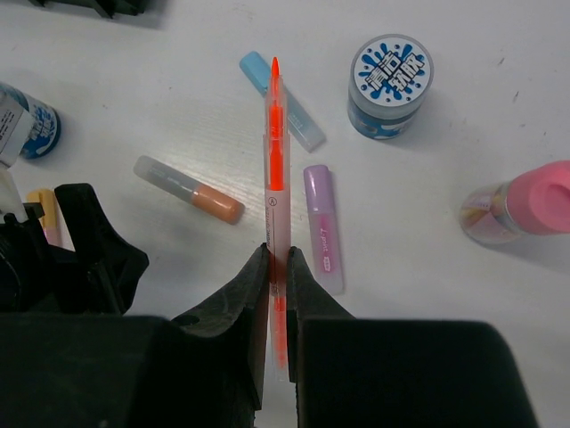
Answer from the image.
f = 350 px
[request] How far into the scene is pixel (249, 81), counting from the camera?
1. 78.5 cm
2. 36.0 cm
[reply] 2.
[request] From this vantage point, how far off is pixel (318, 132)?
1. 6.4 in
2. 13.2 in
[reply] 2.
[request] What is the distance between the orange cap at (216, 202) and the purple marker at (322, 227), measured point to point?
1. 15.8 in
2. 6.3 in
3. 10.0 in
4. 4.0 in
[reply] 4.
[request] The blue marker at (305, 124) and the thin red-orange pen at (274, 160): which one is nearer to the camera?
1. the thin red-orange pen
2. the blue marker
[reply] 1.
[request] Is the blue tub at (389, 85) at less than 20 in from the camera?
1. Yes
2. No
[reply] 1.
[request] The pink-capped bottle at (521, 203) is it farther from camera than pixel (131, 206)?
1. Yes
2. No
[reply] 2.
